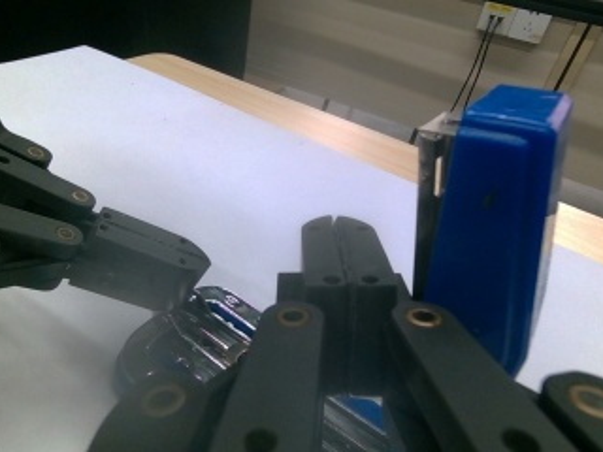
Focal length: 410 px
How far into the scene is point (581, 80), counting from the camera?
About 110.7 centimeters.

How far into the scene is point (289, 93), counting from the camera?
About 151.0 centimeters.

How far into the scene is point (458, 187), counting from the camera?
About 6.5 centimeters.

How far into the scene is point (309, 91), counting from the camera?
About 147.1 centimeters.

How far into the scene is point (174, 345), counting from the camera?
About 15.0 centimeters.

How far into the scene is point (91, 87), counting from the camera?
About 35.2 centimeters.

